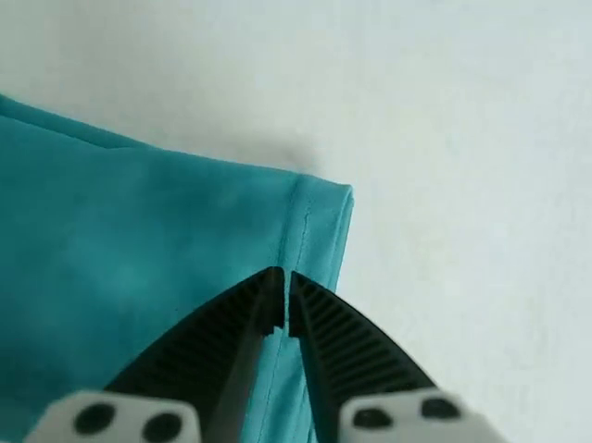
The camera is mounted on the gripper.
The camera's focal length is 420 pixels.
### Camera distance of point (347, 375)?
0.089 meters

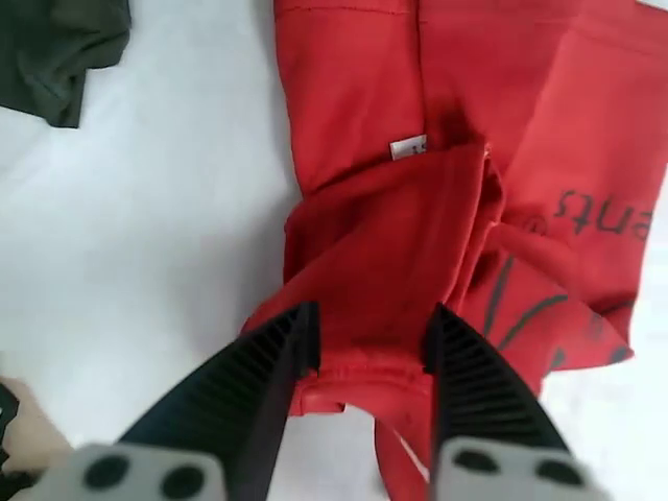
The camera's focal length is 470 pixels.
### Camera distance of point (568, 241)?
0.200 meters

